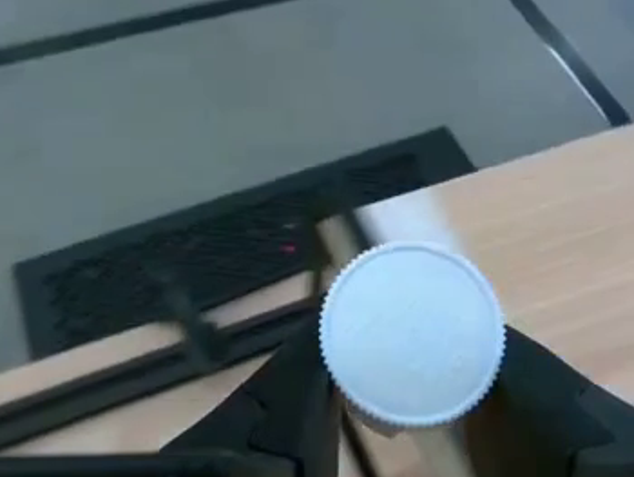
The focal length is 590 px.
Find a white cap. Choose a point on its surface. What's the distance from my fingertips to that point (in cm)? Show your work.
Where the fingertips would meet: at (393, 340), depth ≈ 11.0 cm
White cap: at (412, 312), depth ≈ 8.4 cm
Forward = object depth − fingertip depth = 8.4 − 11.0 = -2.6 cm
Right of the fingertips ≈ 0.0 cm
Down from the fingertips ≈ -0.8 cm
Distance = √(forward² + right² + down²) = √((-2.6)² + 0.0² + (-0.8)²) = 2.7 cm
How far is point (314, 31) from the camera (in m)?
1.77
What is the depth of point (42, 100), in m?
1.57
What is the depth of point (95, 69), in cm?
164.2
